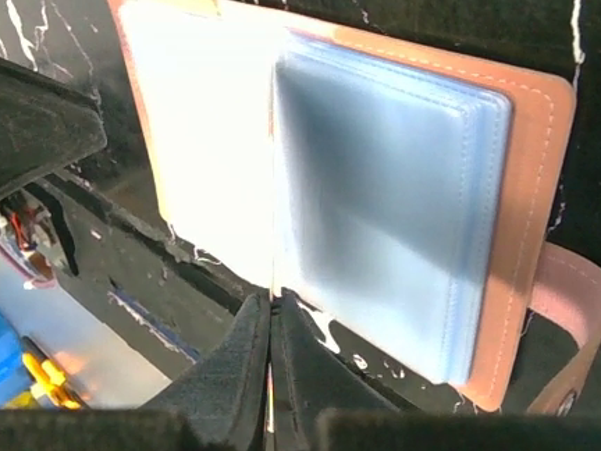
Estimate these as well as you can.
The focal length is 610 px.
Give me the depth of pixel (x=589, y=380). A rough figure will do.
Roughly 16 centimeters.
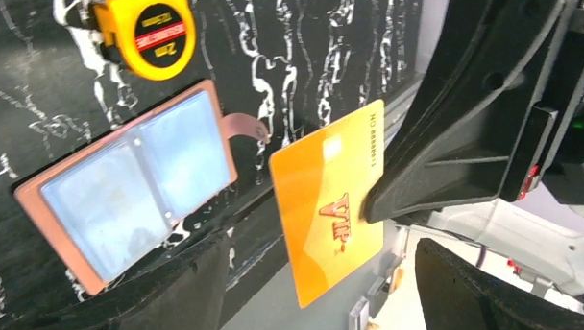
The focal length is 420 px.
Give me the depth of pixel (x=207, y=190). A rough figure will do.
Roughly 38 centimeters.
